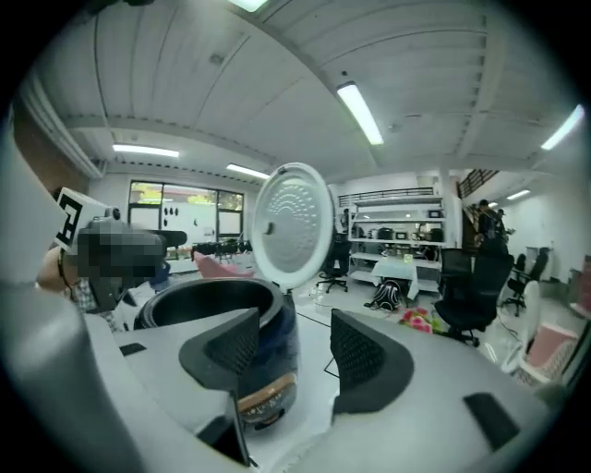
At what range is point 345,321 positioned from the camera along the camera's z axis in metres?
0.073

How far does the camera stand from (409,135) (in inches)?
63.83

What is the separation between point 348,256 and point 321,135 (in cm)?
223.0

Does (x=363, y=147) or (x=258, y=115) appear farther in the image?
(x=363, y=147)

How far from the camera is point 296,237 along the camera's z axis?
271 millimetres

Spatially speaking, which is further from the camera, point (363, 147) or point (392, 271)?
point (363, 147)

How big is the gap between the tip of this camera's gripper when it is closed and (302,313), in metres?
0.521

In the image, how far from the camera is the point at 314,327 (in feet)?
1.529

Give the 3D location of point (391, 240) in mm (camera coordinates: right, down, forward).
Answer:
(1906, -6, 2471)

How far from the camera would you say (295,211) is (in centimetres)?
27.5

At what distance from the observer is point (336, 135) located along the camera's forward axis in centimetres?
201.3

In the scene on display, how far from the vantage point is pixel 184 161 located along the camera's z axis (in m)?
2.501

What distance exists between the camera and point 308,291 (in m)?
2.578

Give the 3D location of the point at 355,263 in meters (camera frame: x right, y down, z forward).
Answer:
(1.569, 0.596, 3.439)

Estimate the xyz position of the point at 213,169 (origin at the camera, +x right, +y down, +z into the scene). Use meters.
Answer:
(-2.229, -1.944, 3.225)

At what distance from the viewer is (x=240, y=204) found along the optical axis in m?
4.468

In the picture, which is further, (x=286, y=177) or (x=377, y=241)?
(x=377, y=241)

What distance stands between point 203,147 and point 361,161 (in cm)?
329.5

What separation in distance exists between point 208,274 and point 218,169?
3102 mm

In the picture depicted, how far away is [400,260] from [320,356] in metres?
2.506

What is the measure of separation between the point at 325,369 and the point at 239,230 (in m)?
4.698

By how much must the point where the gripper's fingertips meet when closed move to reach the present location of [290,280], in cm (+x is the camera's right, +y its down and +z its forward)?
(-0.3, 2.4, 16.0)

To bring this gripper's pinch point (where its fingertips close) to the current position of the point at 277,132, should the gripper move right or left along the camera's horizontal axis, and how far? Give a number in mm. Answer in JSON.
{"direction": "left", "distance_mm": 306}

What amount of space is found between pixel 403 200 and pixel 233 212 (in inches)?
184.31

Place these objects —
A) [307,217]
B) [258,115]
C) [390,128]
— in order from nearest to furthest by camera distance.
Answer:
1. [307,217]
2. [390,128]
3. [258,115]

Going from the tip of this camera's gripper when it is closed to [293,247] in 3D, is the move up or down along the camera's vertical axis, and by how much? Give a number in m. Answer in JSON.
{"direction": "up", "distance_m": 0.040}

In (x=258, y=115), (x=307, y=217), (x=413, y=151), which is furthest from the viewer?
(x=413, y=151)
